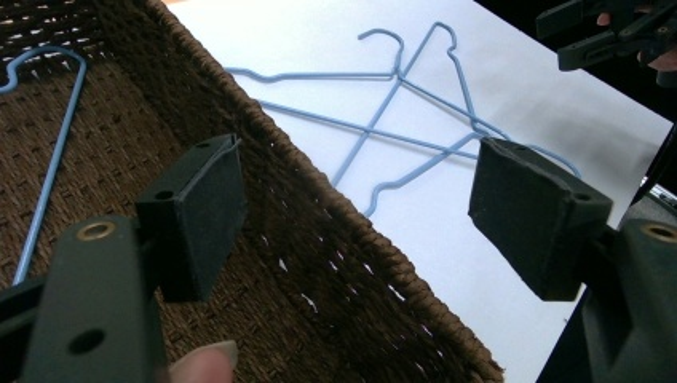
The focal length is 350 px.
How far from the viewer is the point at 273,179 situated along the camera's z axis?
173mm

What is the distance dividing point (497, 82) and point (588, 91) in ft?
0.494

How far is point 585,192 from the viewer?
76 millimetres

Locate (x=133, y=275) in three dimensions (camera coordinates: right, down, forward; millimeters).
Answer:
(-36, 15, 60)

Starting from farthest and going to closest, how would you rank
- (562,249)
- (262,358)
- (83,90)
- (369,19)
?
(369,19)
(83,90)
(262,358)
(562,249)

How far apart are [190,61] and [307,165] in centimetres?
9.3

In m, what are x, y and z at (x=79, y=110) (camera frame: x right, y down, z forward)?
(-0.209, -0.065, 0.277)

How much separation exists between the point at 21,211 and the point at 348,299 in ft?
0.724

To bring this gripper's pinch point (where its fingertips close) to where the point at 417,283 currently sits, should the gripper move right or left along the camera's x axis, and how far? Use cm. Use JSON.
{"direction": "right", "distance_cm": 2.4}

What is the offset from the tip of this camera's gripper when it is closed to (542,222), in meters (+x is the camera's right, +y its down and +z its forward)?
(0.044, 0.012, -0.025)

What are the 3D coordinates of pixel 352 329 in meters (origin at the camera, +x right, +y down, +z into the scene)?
(0.007, 0.074, 0.186)

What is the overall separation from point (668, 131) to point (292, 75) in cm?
50.2

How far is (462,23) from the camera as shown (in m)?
0.522

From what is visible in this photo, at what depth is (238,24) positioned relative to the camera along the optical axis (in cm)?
39.4

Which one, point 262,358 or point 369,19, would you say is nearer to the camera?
point 262,358

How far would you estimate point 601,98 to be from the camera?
479 millimetres

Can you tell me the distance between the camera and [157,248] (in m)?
0.077

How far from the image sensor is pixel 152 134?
28.0 centimetres

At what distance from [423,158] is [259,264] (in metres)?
0.189

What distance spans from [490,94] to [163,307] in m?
0.413

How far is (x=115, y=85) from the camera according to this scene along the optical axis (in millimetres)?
299

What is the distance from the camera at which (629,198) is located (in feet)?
1.218

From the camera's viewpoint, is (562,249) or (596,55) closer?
(562,249)

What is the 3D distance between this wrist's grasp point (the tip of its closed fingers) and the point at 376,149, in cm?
22.8

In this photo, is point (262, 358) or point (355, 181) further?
point (355, 181)

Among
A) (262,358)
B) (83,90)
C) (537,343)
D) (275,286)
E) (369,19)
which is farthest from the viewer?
(369,19)

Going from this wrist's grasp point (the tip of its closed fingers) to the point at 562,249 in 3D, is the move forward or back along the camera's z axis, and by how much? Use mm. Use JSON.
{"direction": "back", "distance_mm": 29}
